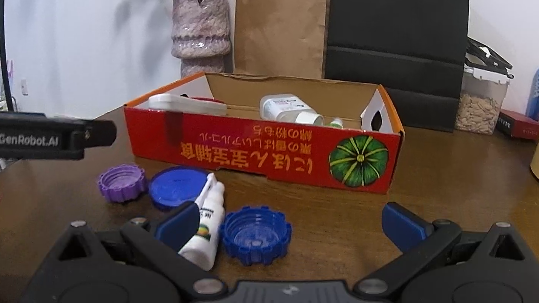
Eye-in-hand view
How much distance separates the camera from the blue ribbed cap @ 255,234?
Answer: 20.2 cm
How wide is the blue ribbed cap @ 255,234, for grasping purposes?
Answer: 5.1 cm
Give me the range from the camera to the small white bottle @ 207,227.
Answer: 19.0 cm
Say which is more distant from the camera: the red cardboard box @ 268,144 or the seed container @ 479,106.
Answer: the seed container
